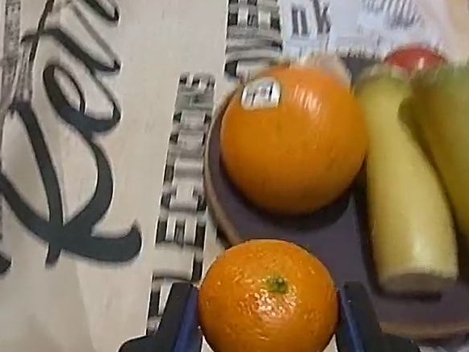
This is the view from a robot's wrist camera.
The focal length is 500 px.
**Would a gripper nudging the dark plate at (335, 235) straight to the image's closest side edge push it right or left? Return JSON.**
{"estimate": "right"}

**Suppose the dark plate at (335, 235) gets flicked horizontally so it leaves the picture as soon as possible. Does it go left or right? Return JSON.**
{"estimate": "right"}

